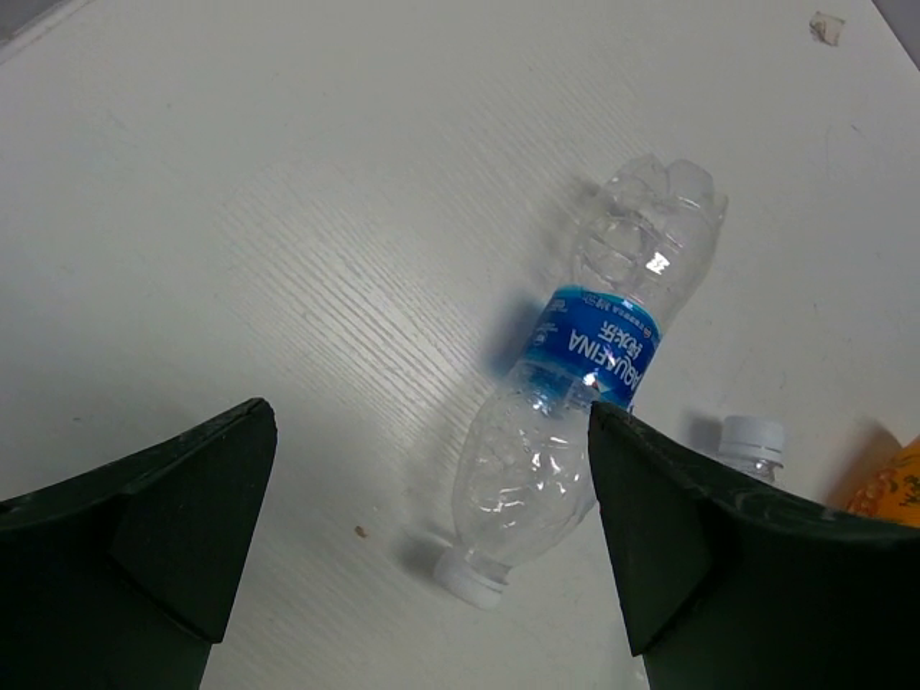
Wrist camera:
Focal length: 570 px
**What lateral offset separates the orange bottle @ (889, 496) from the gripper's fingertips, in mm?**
263 millimetres right

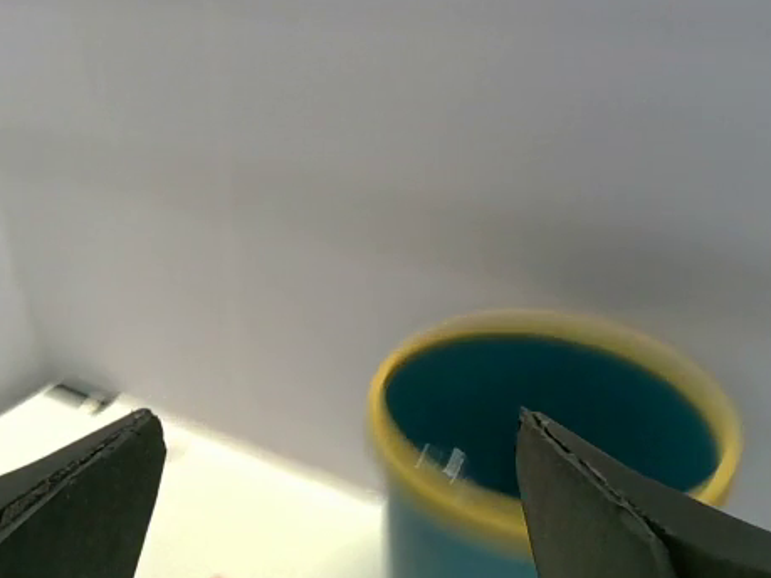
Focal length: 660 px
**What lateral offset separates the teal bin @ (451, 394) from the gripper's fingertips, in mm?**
77 millimetres right

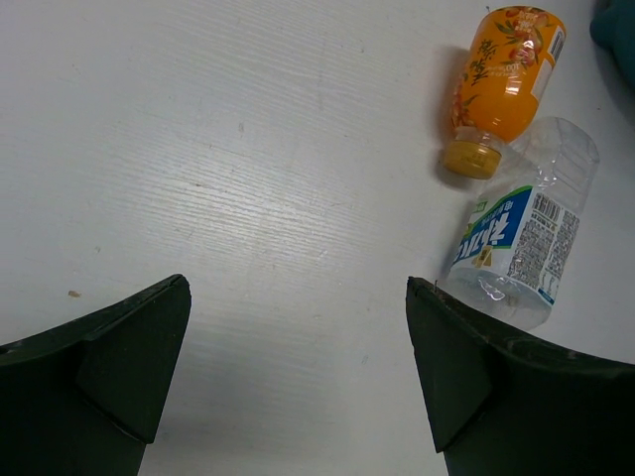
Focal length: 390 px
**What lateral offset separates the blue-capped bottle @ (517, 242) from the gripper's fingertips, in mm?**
146 millimetres right

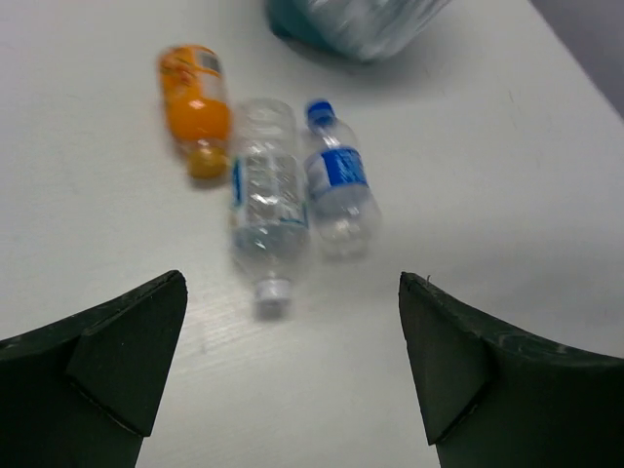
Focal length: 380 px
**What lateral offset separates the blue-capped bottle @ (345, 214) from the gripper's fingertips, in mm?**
41 millimetres right

